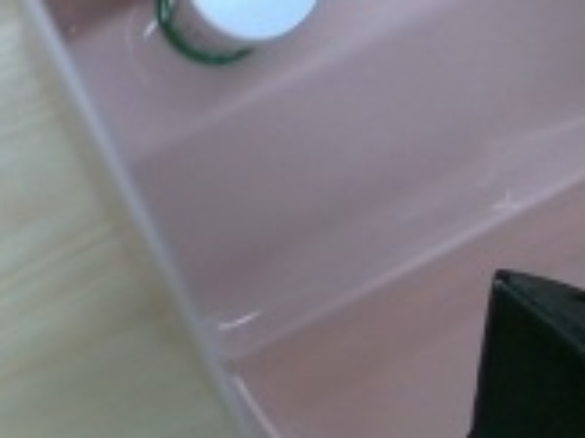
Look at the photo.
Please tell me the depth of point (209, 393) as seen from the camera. 10.8in
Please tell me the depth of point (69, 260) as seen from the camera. 10.1in
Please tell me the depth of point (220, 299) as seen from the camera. 10.8in
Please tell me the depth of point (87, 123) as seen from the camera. 5.3in
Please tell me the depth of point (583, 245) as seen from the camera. 10.6in
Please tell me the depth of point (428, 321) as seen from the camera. 10.1in
